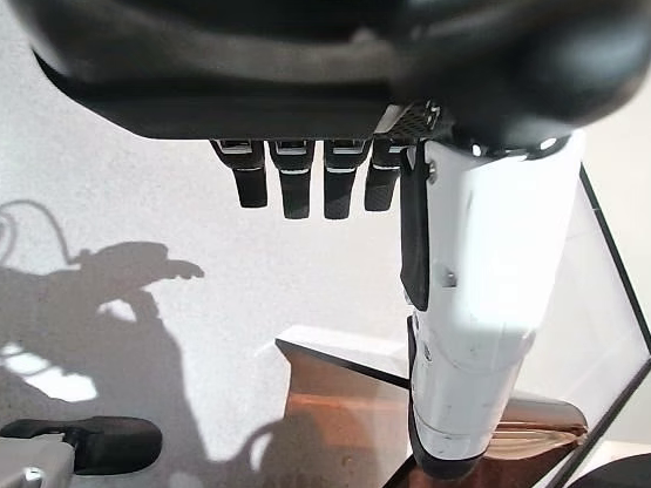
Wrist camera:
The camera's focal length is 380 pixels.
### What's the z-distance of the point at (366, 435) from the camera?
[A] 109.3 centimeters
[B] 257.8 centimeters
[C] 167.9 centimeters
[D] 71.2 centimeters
D

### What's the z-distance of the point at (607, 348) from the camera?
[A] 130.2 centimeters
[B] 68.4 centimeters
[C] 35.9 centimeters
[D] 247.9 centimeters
A

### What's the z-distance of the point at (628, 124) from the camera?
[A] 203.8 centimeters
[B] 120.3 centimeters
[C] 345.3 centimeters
B

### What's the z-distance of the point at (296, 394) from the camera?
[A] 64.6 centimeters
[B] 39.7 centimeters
A

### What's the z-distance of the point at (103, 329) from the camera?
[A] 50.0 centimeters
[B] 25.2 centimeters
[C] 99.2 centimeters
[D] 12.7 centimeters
A

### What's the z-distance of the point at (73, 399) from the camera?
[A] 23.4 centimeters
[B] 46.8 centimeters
B

